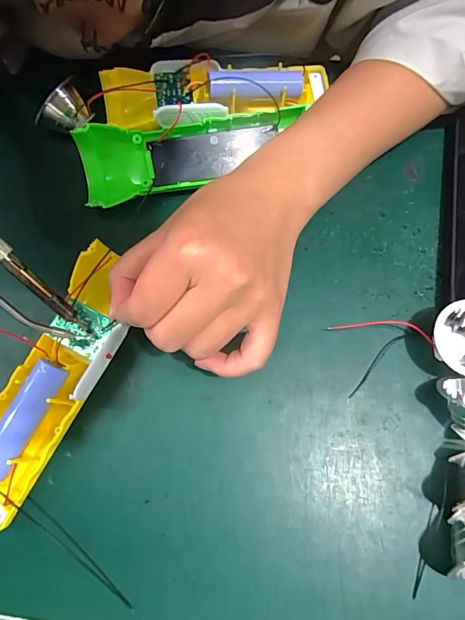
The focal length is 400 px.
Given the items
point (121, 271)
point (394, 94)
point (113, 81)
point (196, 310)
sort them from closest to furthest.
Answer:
point (196, 310), point (121, 271), point (394, 94), point (113, 81)

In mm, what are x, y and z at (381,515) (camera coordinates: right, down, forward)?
(85, 117, 225)

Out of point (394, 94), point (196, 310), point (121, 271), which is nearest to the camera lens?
point (196, 310)

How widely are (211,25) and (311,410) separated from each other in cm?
25.8

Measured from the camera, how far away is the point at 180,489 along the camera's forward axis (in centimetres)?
22.9

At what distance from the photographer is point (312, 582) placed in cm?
21.5

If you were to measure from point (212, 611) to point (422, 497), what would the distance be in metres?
0.132

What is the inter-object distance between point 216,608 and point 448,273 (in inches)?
9.39

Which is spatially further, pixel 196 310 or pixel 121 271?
pixel 121 271

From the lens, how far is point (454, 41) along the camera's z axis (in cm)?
23.1

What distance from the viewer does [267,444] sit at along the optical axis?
9.27 inches

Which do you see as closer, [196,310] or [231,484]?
[196,310]

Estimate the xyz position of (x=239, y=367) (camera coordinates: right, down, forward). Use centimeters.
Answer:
(0.4, 3.0, 20.8)

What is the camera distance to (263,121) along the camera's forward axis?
0.903ft

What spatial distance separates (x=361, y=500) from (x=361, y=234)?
6.65 inches

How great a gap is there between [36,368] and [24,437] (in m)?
0.037

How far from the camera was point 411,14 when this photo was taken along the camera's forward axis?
0.242 m

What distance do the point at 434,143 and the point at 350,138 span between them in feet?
0.352

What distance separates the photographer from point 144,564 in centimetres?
21.7

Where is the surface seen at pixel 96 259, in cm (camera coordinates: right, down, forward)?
(-8.4, -3.1, 24.5)

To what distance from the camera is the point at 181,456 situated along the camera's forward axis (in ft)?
0.768

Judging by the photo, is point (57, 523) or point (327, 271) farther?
point (327, 271)

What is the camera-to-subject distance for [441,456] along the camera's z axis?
9.10 inches
